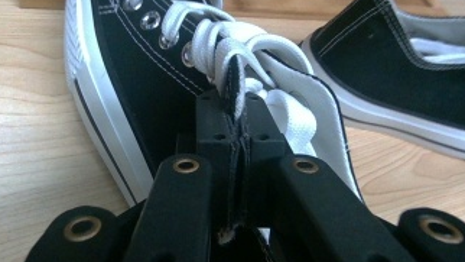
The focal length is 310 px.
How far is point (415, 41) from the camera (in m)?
0.215
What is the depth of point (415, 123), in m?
0.218
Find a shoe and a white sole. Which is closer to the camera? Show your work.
Shoe: at (410, 68), depth ≈ 18.7 cm
White sole: at (90, 86), depth ≈ 11.6 cm
Compare the depths: 11.6 < 18.7
Answer: white sole
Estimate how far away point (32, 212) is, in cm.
13.1
